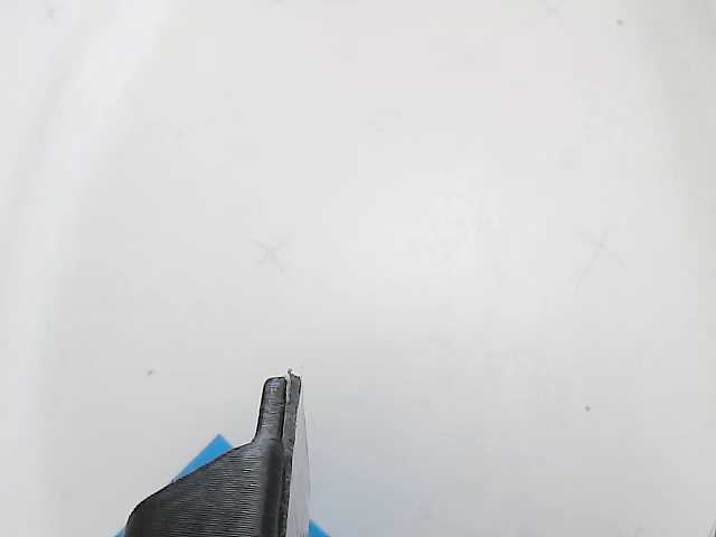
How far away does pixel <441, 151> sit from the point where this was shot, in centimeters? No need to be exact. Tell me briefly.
Looking through the camera, pixel <441, 151> is about 25 cm away.
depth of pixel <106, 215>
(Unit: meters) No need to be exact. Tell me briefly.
The distance from the camera to pixel <106, 215> is 0.24 m.
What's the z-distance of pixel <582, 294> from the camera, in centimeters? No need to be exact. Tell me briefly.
Looking through the camera, pixel <582, 294> is about 23 cm away.
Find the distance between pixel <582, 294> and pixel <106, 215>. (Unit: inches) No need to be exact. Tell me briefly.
Pixel <582, 294> and pixel <106, 215> sit about 6 in from each other.
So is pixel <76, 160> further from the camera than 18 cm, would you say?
Yes
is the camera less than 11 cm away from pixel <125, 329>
No
